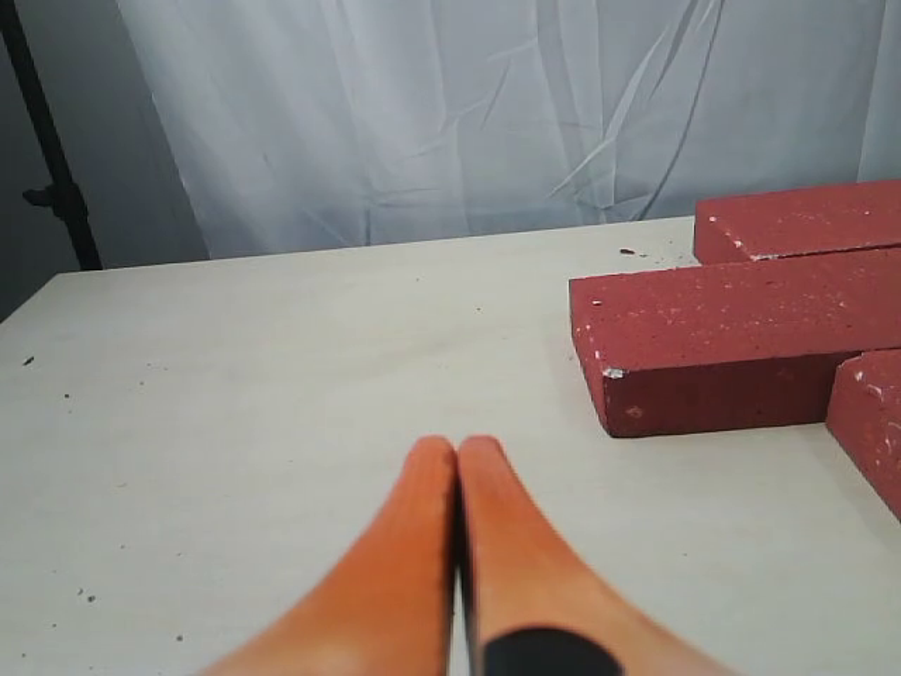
Operator: How far do the fingertips need to slide left or right to match up with the red brick @ [865, 404]? Reply in plain English.
Robot: About 20.9 cm to the right, I think.
Operator: How far must you still advance to be level with the red brick @ [865, 404]? Reply in plain English.
Robot: The red brick @ [865, 404]: 21.4 cm.
